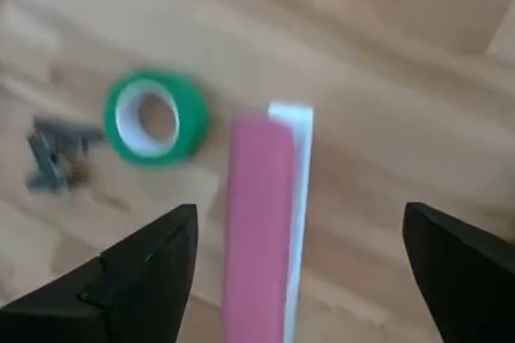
Prompt: What distance is the pink stapler near <262, 235> from the robot's fingertips?
Response: 3.3 in

